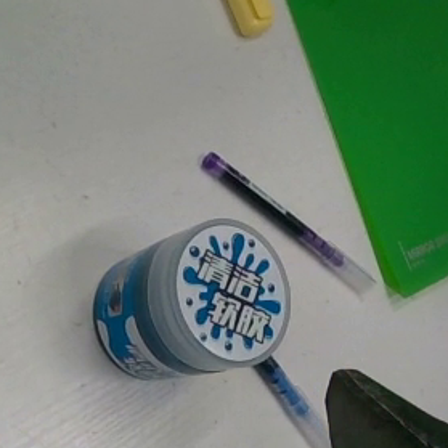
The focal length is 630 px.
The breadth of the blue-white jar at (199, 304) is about 6cm.
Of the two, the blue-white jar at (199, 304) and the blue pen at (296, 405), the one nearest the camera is the blue-white jar.
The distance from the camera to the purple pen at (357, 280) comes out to 41cm.
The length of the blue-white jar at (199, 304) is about 9cm.
